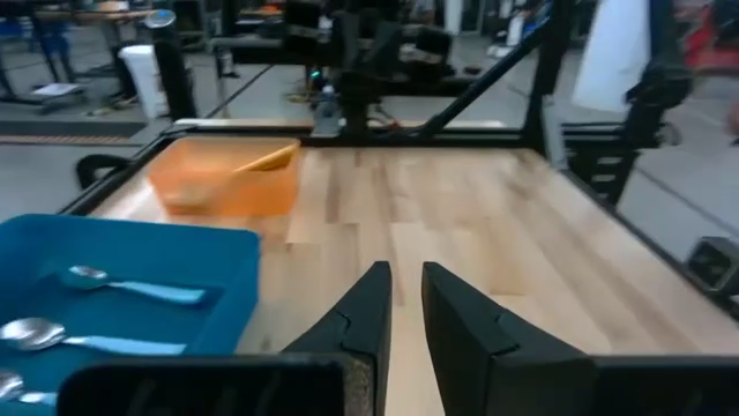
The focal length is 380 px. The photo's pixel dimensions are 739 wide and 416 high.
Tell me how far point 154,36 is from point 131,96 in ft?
9.018

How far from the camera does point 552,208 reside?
54.5 centimetres

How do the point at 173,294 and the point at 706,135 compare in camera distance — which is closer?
the point at 173,294

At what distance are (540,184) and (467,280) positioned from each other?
11.91 inches

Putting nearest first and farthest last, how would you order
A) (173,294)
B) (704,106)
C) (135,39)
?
(173,294)
(704,106)
(135,39)

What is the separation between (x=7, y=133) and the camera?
3.028 meters

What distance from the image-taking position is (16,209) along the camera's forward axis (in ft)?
6.867

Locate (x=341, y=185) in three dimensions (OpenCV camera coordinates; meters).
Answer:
(-0.050, -0.041, 0.594)

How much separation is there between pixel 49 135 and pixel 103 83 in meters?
1.549

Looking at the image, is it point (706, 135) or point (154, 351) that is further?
point (706, 135)

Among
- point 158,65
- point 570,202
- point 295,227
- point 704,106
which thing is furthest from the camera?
point 704,106

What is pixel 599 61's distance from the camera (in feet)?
12.313

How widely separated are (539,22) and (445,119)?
23.4 centimetres

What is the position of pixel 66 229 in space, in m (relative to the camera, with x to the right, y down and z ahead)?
(-0.307, 0.018, 0.370)

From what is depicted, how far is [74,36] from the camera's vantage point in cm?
430.2

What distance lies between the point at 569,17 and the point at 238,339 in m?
0.712

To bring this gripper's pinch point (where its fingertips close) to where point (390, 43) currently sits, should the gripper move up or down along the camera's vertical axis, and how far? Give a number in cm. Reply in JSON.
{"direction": "up", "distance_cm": 19.5}

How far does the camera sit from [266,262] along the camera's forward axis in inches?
16.56

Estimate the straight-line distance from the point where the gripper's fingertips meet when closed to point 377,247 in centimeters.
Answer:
34.2

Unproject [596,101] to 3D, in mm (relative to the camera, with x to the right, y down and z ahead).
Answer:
(2362, -1163, 3916)

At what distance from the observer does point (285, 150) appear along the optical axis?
1.780ft

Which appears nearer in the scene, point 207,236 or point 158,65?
point 207,236

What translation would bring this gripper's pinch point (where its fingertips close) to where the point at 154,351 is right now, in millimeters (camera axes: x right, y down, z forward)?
(-186, 94, 189)

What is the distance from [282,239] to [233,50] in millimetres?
793

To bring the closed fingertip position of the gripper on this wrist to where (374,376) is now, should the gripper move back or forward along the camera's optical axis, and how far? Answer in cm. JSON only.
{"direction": "back", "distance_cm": 5.2}

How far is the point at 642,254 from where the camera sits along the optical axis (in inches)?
17.84

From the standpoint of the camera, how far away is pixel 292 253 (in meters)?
0.437
